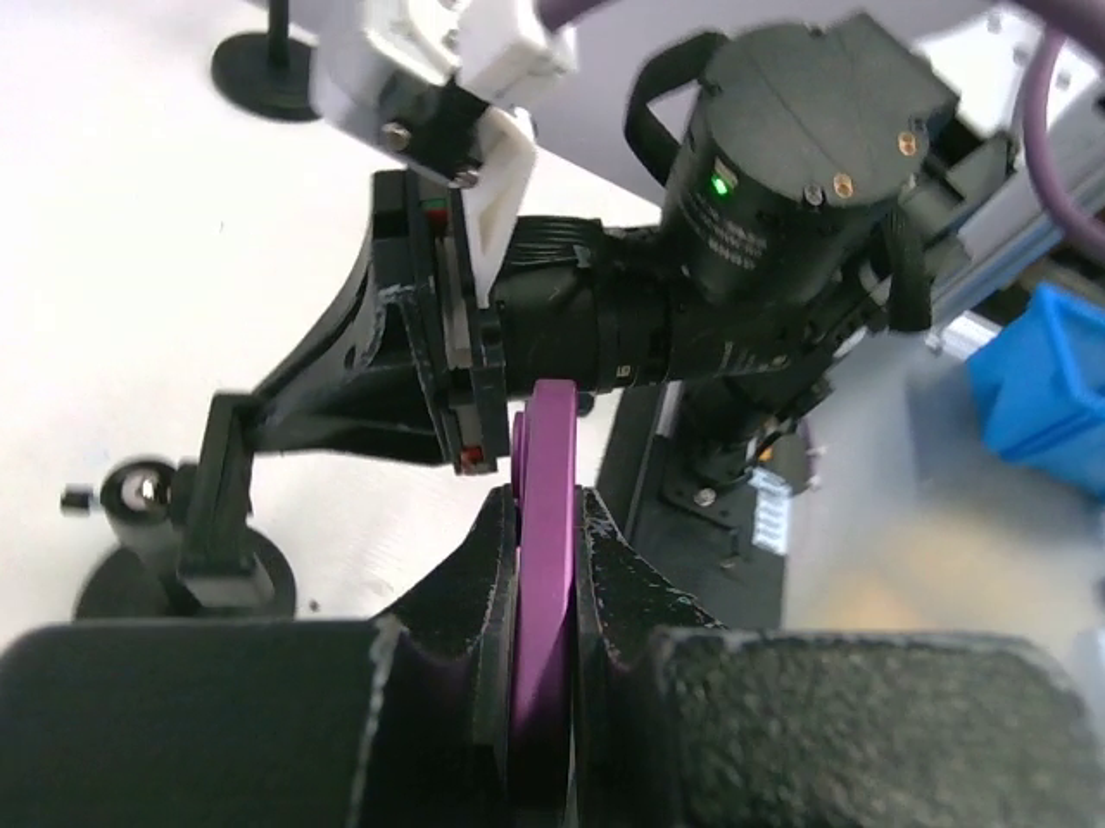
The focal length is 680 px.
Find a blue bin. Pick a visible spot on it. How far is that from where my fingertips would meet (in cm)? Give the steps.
Where the fingertips would meet: at (548, 502), depth ≈ 14.9 cm
Blue bin: at (1038, 378), depth ≈ 66.0 cm
Ahead = object depth − fingertip depth = 66.0 − 14.9 = 51.1 cm
Right of the fingertips ≈ 47.7 cm
Down from the fingertips ≈ -6.3 cm
Straight-line distance = √(ahead² + right² + down²) = √(51.1² + 47.7² + (-6.3)²) = 70.2 cm
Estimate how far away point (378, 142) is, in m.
0.152
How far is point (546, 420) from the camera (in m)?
0.113
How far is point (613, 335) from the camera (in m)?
0.219
